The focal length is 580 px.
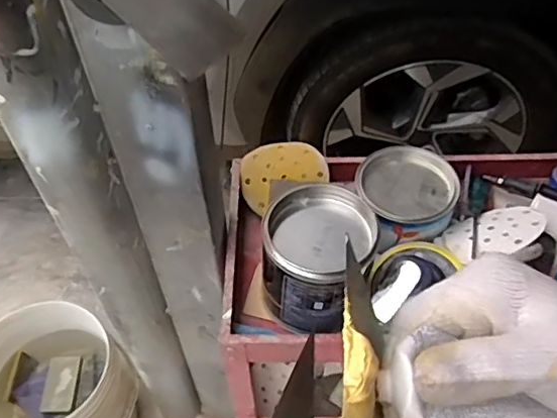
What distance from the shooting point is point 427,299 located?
0.267 meters

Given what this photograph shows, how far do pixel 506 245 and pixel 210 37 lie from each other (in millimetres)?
498

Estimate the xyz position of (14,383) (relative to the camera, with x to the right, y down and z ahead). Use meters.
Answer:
(-0.584, 0.386, 1.237)

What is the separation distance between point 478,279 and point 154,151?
47.5 centimetres

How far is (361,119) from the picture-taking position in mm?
1461

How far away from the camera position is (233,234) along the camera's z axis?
87.2 centimetres

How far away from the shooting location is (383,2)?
117.6 cm

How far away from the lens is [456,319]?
25.5cm

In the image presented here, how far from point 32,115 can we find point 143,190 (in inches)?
6.12

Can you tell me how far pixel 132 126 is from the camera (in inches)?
25.06

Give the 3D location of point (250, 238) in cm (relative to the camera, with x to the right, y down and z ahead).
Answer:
(-4.6, 5.0, 92.5)

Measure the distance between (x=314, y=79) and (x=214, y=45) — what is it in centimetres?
85.7

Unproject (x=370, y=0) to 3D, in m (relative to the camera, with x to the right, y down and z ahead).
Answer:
(0.177, -0.403, 1.171)

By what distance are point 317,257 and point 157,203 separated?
0.214 meters

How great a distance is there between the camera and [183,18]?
0.506 m

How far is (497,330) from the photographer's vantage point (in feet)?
0.827

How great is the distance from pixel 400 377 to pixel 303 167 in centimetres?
72.1

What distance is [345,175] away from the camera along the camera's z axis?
96.1 centimetres
